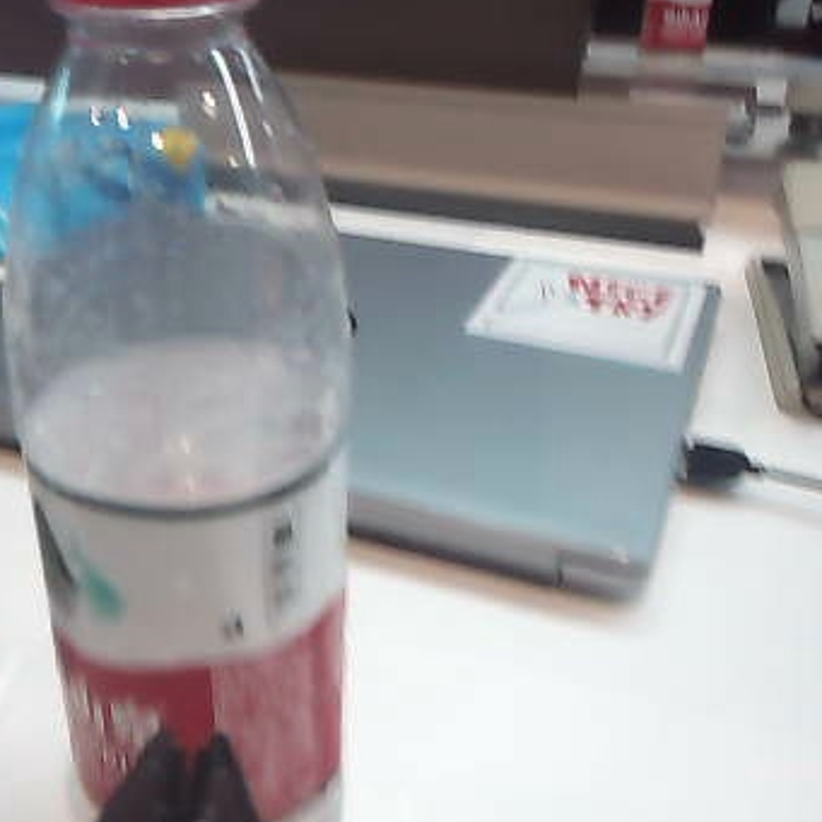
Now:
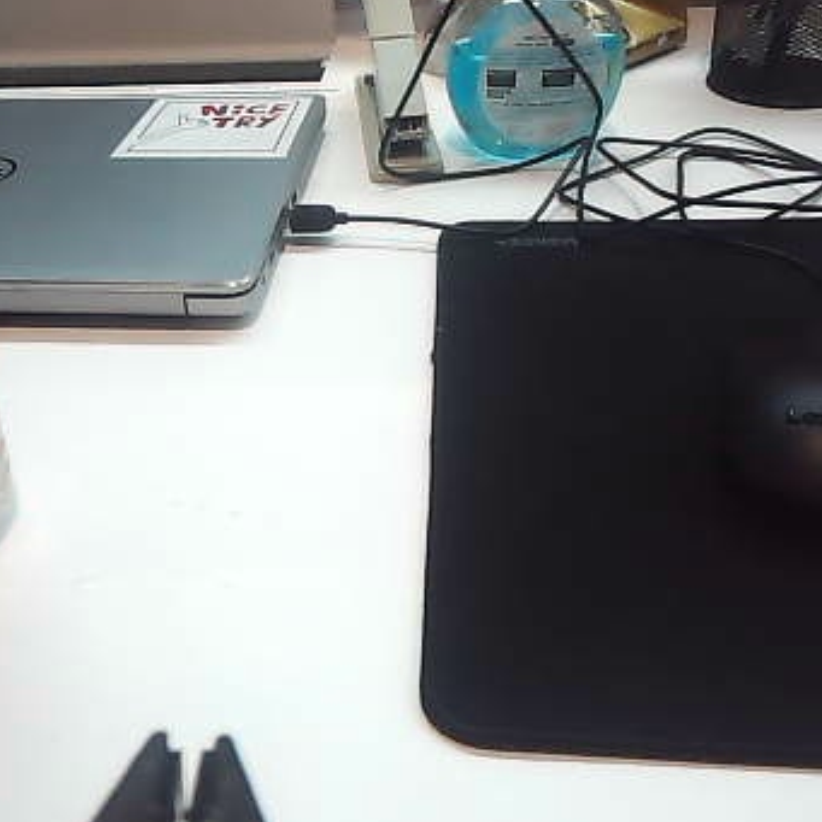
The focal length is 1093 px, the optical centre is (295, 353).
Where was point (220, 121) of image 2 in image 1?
[593, 303]
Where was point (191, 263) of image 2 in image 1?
[570, 513]
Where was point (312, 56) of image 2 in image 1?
[686, 216]
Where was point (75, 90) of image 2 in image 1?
[414, 220]
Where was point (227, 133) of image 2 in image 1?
[604, 322]
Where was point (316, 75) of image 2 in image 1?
[694, 243]
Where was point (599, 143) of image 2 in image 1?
out of view
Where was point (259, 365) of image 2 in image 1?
[650, 678]
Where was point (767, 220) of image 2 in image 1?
out of view
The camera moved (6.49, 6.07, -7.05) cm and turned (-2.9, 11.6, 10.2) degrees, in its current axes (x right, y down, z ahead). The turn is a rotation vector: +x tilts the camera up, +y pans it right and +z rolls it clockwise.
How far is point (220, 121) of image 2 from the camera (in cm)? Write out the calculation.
Match in image 1: (593, 303)
Lens distortion: small
Corrected for the turn = (593, 303) rotated by (2.9, -11.6, -10.2) degrees = (349, 219)
Disparity in x = 349 - 220 = 129 px
Pixels from centre = 349 - 295 = 54 px
Depth = (focal length * move right - pixels from centre * move ahead) / disparity = (1093 * 6.49 - 54 * (-7.05)) / 129 = (7093.57 - (-380.7)) / 129 = 7474.27 / 129 = 57.9 cm
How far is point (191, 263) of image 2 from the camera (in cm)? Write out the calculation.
Match in image 1: (570, 513)
Lens distortion: small
Corrected for the turn = (570, 513) rotated by (2.9, -11.6, -10.2) degrees = (361, 423)
Disparity in x = 361 - 191 = 170 px
Pixels from centre = 361 - 295 = 66 px
Depth = (focal length * move right - pixels from centre * move ahead) / disparity = (1093 * 6.49 - 66 * (-7.05)) / 170 = (7093.57 - (-465.3)) / 170 = 7558.87 / 170 = 44.5 cm
